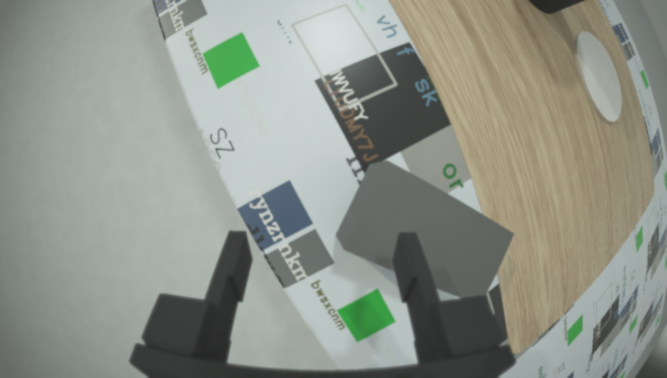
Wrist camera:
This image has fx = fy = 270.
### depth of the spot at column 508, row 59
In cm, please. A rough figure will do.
15

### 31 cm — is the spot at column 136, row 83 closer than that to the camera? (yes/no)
no

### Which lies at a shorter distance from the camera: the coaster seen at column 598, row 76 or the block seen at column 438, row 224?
block

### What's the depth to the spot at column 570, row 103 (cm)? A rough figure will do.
15

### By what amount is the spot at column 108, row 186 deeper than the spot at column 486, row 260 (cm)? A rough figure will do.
66

